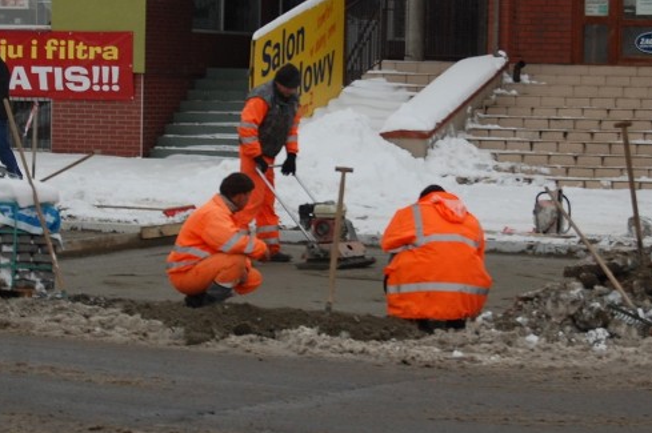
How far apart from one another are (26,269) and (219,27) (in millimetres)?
15478

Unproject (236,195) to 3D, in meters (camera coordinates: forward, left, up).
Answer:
(12.37, 0.61, 0.14)

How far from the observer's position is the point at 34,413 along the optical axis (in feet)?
28.9

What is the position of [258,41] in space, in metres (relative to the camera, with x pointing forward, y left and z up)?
(22.56, 0.84, 2.17)

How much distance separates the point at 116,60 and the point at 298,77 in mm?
9640

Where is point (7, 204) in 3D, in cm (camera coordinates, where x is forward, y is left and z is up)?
(1227, 215, 8)

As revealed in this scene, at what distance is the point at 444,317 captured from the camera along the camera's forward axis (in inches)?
459

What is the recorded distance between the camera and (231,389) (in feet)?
31.5

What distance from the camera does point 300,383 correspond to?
9.93 m

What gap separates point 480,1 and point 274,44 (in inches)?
197

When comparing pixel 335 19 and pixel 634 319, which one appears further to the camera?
pixel 335 19

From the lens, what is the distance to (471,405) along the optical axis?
367 inches

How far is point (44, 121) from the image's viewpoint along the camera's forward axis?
84.5ft

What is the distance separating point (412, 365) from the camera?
10.6 metres

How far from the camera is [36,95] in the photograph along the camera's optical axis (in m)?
25.4

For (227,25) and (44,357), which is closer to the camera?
(44,357)

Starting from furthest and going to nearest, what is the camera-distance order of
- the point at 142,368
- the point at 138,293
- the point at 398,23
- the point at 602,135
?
1. the point at 398,23
2. the point at 602,135
3. the point at 138,293
4. the point at 142,368

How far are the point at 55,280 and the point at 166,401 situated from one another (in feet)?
12.2

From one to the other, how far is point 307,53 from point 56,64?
12.7 ft

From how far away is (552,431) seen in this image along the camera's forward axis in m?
8.69

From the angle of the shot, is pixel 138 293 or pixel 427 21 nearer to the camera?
pixel 138 293

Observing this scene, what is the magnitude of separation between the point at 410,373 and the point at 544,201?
7267 millimetres

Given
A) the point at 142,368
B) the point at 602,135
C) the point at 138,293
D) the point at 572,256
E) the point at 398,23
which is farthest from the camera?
the point at 398,23
